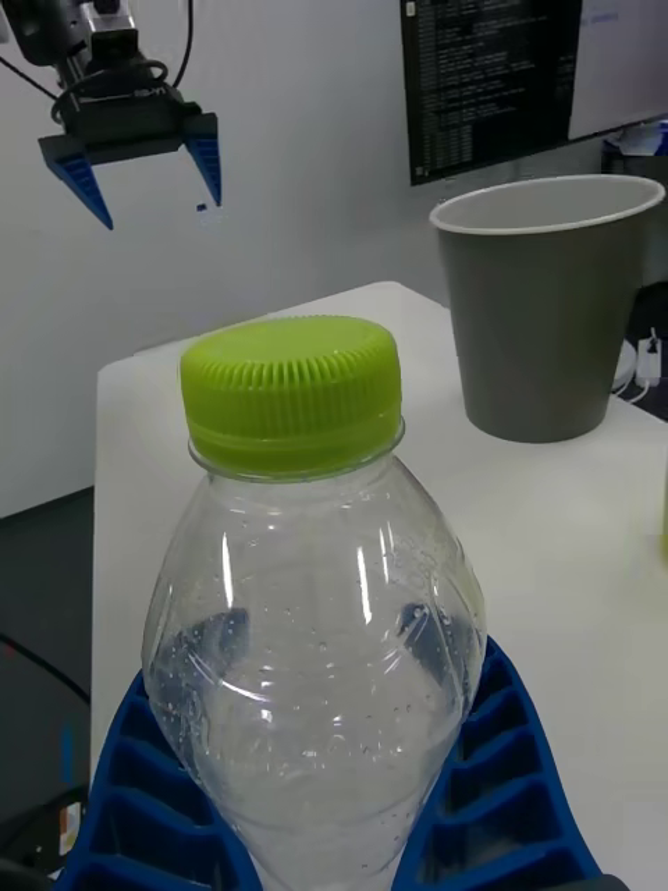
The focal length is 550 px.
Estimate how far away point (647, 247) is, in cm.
48.2
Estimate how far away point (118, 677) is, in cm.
43.1
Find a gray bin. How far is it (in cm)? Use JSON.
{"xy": [542, 301], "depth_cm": 48.3}
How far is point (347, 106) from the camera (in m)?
1.718
